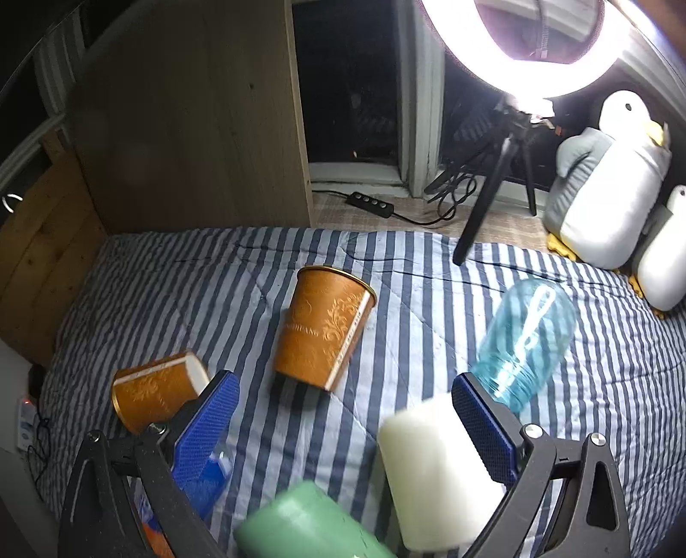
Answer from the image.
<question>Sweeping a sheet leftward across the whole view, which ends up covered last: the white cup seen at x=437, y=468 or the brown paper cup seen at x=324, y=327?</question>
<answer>the brown paper cup</answer>
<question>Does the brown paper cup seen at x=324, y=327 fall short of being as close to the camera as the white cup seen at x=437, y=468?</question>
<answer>yes</answer>
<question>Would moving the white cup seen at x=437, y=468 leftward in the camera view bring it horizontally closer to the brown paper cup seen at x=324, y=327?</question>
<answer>yes</answer>
